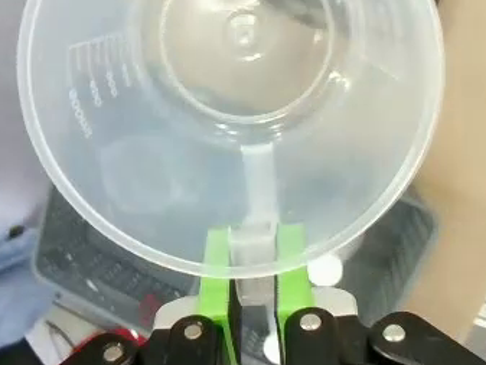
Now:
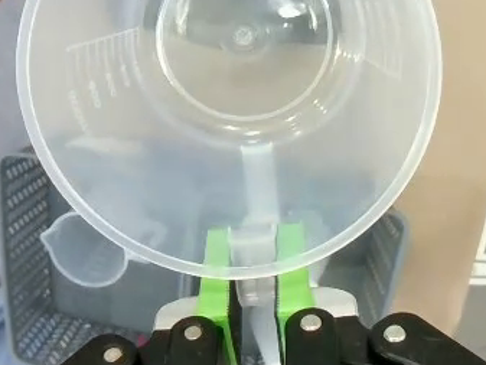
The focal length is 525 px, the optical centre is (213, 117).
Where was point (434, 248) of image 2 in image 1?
[455, 270]
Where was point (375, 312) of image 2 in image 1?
[387, 308]
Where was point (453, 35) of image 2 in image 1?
out of view
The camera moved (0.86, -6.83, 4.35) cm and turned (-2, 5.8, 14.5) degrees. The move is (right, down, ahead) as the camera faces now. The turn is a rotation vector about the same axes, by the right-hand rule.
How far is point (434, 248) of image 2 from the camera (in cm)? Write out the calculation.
Same point in image 1: (455, 270)
Lens distortion: too large to triangulate
Depth by eye: about 63.4 cm
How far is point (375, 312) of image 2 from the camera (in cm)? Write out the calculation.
Same point in image 1: (387, 308)
Lens distortion: too large to triangulate
Depth by eye: about 55.6 cm
